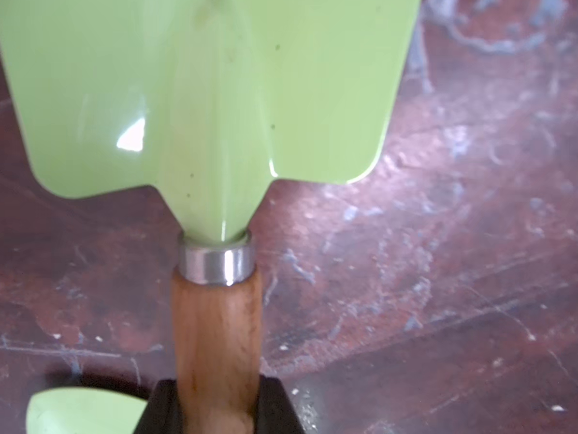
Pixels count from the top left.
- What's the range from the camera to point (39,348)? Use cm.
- approx. 10.6 centimeters
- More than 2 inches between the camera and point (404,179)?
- yes
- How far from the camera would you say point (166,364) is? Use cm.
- approx. 11.6 centimeters
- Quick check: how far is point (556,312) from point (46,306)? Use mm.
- approx. 161 millimeters
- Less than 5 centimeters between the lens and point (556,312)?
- no
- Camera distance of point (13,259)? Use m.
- approx. 0.084 meters
